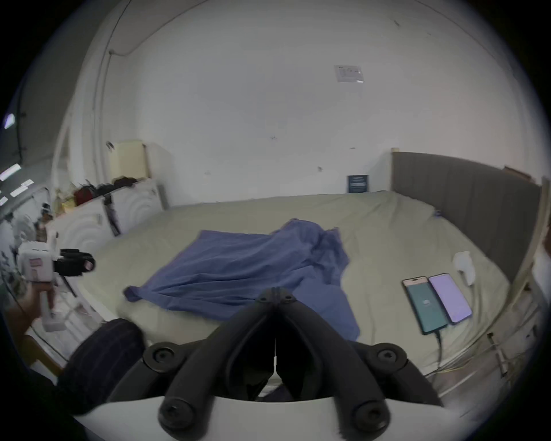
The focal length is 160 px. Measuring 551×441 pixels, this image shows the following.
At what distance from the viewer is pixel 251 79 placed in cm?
100.8

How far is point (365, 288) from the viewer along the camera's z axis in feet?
1.09

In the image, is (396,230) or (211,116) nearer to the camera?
(396,230)

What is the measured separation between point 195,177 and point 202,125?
50.3cm

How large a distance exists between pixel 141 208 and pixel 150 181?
0.945 ft

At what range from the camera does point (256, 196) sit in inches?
54.67

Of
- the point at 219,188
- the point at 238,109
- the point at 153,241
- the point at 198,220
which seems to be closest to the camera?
the point at 153,241

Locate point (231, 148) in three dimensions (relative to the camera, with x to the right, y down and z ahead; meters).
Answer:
(-0.375, -0.613, 1.268)

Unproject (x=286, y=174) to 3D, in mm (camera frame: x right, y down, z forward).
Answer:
(86, -374, 1279)

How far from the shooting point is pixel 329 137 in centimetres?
110.8

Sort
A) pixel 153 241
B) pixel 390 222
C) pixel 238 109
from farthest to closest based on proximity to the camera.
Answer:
pixel 238 109
pixel 153 241
pixel 390 222

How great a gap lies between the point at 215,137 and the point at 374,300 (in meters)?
1.52

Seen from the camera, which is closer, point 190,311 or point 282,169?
point 190,311

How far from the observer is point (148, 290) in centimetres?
34.6

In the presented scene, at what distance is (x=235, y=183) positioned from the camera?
137.7 centimetres

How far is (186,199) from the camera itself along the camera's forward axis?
1.53 metres

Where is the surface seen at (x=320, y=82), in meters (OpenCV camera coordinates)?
(0.349, -1.078, 0.938)

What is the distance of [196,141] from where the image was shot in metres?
1.29

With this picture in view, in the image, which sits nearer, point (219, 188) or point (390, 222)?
point (390, 222)

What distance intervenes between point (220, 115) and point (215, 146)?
0.935ft

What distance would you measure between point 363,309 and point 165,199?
200.1 cm

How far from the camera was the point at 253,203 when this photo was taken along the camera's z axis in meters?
1.14

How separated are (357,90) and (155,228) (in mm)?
1801
